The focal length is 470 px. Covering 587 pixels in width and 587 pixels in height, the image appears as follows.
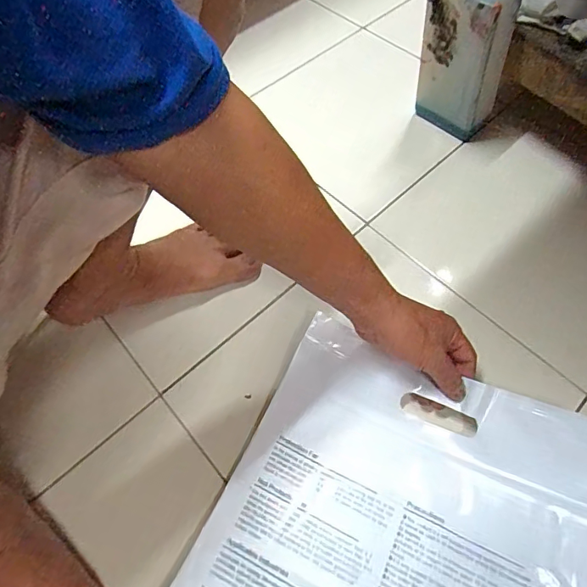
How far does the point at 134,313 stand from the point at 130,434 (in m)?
0.127

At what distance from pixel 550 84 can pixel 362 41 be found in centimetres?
37.8

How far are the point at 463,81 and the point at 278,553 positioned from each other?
0.563 meters

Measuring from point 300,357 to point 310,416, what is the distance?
0.185 ft

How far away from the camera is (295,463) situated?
45.3 centimetres

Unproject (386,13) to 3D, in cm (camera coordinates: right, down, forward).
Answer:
(16.1, -48.6, 75.8)

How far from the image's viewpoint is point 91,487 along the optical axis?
48.7cm

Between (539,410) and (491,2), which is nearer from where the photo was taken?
(539,410)

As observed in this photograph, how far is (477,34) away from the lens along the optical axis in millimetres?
512

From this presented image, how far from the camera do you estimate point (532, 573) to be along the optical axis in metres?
0.381

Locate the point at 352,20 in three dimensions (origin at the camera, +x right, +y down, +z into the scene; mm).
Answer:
(105, -484, 783)

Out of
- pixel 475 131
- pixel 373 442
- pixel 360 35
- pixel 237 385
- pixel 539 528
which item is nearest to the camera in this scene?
pixel 539 528

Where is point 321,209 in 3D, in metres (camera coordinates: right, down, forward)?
(0.022, -0.064, 0.346)

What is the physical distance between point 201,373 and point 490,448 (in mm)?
291

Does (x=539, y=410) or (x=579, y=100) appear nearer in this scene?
(x=539, y=410)

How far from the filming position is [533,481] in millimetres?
400

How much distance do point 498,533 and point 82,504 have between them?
14.53 inches

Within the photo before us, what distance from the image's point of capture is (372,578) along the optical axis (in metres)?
0.406

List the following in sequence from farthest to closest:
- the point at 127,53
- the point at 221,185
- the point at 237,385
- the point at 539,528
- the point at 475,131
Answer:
the point at 475,131, the point at 237,385, the point at 539,528, the point at 221,185, the point at 127,53

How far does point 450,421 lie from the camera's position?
45.0cm

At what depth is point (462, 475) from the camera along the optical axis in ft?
1.383

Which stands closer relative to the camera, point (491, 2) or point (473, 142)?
point (491, 2)

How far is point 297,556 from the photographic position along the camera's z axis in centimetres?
42.1
